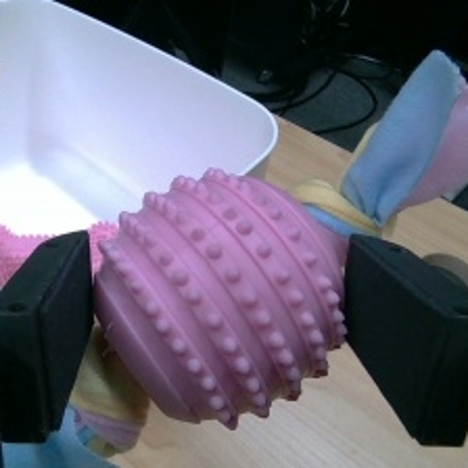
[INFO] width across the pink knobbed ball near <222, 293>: 5 cm
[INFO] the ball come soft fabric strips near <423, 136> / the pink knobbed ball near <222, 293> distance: 5 cm
